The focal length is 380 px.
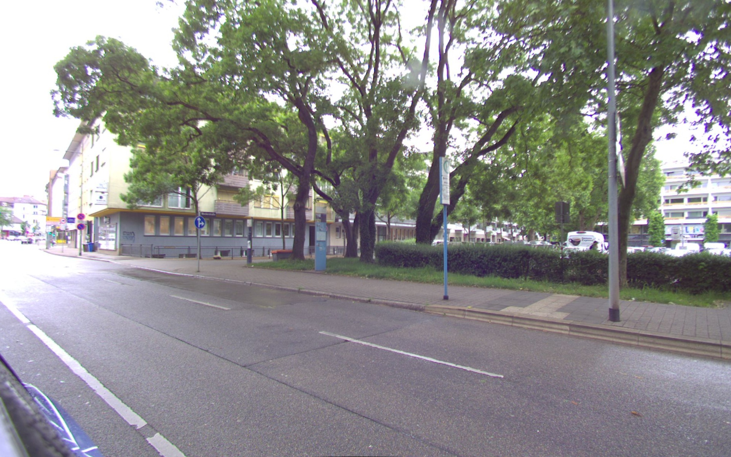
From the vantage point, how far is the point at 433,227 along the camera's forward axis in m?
21.9

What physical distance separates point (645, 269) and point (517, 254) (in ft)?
12.0

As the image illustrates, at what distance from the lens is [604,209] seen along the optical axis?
48.8 m

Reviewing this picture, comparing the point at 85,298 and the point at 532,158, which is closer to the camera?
the point at 85,298

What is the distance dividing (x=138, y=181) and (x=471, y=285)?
24.5 m

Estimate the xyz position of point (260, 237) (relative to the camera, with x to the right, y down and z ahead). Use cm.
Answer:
(-1130, 117, 4306)

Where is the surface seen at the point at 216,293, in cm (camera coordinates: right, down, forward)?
(-417, 187, 1101)

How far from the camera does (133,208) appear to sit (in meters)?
27.8

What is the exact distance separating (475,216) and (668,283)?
12402 millimetres

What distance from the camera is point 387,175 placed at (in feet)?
57.6

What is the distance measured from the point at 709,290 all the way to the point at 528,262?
4.73 m

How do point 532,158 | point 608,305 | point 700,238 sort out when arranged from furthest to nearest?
point 700,238
point 532,158
point 608,305

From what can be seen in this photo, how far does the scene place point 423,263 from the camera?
52.5 ft

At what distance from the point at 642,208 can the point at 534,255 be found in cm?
4773

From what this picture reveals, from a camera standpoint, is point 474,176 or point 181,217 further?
point 181,217

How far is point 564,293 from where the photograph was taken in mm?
9887

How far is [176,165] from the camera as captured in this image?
2631 cm

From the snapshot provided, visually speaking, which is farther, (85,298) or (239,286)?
(239,286)

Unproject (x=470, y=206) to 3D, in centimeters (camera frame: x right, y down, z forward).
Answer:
(654, -118, 2247)

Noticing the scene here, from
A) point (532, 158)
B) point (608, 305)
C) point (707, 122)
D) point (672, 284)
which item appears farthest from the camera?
point (532, 158)

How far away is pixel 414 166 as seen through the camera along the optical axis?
23.2 meters

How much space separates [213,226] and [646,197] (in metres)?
52.8

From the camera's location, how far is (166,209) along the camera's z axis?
33.8 meters
